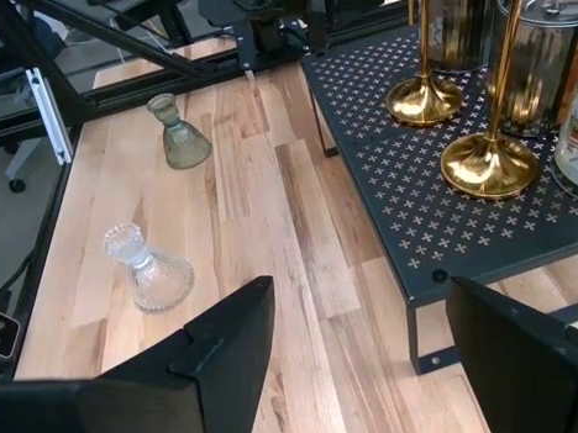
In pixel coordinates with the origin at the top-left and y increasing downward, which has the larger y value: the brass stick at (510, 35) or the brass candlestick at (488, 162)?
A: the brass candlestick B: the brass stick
A
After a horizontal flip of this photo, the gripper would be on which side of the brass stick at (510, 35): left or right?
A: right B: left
A
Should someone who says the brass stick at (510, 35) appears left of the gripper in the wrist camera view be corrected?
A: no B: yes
B
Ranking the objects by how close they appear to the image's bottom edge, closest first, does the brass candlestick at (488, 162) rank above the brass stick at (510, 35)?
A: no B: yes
B
